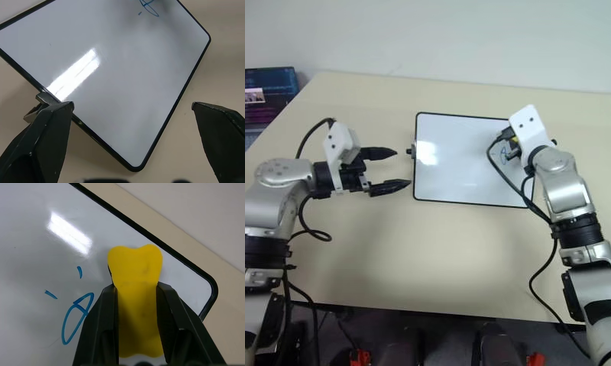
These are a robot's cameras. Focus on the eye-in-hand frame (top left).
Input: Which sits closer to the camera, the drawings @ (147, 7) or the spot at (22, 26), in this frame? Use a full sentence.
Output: Measured from the camera, the closer of the drawings @ (147, 7) and the spot at (22, 26) is the spot at (22, 26).
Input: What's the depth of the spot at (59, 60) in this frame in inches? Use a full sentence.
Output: In this image, the depth of the spot at (59, 60) is roughly 6.8 inches.
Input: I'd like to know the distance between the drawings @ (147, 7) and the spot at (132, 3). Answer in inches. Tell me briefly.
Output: The drawings @ (147, 7) and the spot at (132, 3) are 1.1 inches apart.
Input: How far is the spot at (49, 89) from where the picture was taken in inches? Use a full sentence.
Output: The z-distance from the camera to the spot at (49, 89) is 6.3 inches.
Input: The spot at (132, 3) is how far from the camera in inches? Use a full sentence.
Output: The distance between the lens and the spot at (132, 3) is 9.7 inches.
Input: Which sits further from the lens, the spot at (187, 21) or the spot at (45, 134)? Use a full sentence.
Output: Of the spot at (45, 134) and the spot at (187, 21), the more remote from the camera is the spot at (187, 21).
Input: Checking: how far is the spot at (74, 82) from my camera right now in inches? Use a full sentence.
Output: In camera coordinates, the spot at (74, 82) has a depth of 6.8 inches.
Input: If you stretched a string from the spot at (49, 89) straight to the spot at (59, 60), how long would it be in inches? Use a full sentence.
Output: The distance of the spot at (49, 89) from the spot at (59, 60) is about 1.2 inches.
